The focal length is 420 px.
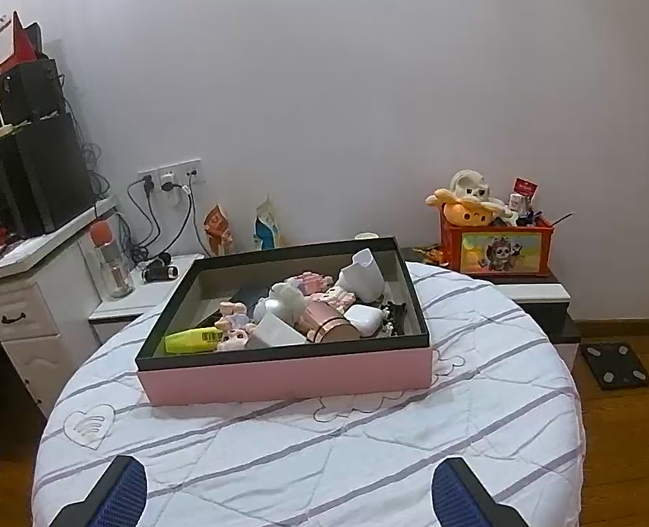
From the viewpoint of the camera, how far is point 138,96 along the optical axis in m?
1.304

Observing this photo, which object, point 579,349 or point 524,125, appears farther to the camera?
point 579,349

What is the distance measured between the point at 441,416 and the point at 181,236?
134.4cm

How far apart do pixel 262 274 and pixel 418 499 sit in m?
0.390

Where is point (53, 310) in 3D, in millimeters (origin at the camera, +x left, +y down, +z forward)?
(794, 105, 1065)

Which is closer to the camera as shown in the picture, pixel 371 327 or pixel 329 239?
pixel 371 327

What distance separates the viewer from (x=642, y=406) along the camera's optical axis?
1.132 metres

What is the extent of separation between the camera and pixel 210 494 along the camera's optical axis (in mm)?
287

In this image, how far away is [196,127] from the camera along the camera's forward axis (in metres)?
1.351

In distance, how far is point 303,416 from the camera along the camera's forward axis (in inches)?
14.23

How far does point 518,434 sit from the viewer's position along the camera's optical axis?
1.010ft

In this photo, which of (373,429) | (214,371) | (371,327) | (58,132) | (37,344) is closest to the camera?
(373,429)

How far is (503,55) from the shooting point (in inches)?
46.02

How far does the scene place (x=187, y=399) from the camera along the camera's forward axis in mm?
389

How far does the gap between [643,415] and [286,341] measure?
140.2 centimetres

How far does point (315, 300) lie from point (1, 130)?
48.20 inches

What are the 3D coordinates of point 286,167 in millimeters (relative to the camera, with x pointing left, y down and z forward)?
(121, -324, 1395)

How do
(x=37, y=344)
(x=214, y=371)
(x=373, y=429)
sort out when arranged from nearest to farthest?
1. (x=373, y=429)
2. (x=214, y=371)
3. (x=37, y=344)

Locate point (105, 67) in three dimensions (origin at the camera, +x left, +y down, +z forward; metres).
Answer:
(0.738, -0.742, 1.253)

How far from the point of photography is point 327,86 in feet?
4.181

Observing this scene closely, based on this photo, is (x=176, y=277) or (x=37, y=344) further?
(x=176, y=277)

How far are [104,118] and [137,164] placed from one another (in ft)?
0.738

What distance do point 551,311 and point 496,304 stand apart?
0.769m
